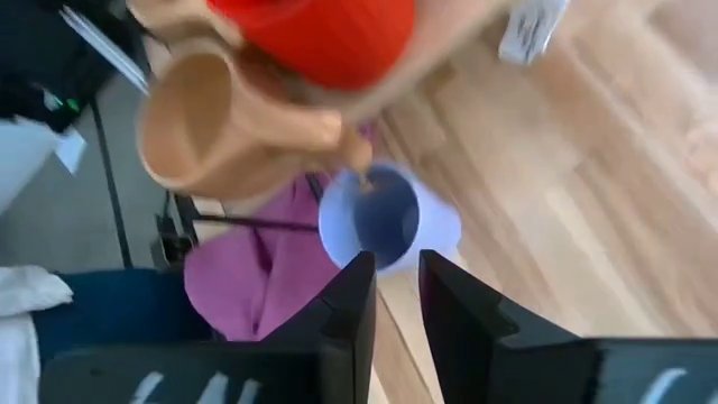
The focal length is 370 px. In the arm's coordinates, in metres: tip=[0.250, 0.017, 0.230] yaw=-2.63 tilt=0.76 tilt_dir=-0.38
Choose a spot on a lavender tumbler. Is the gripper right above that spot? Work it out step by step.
Lavender tumbler: pixel (386, 220)
Where the gripper would land: (520, 275)
Error right in the picture ~ -0.087 m
Error up in the picture ~ 0.043 m
Picture right, in the arm's axes = (cos(yaw), sin(yaw)) = (cos(-2.63), sin(-2.63)) = (-0.872, -0.490)
Picture up, in the arm's axes = (-sin(yaw), cos(yaw)) = (0.490, -0.872)
Move = error right * picture right + error up * picture up = -0.087 * (-0.872, -0.490) + 0.043 * (0.490, -0.872) = (0.097, 0.005) m
Goal = tip + move = (0.250, 0.017) + (0.097, 0.005) = (0.347, 0.022) m
Distance to move = sqrt(0.097**2 + 0.005**2) = 0.097 m
Lined up (within 0.02 m)? 0.097 >= 0.02, so no
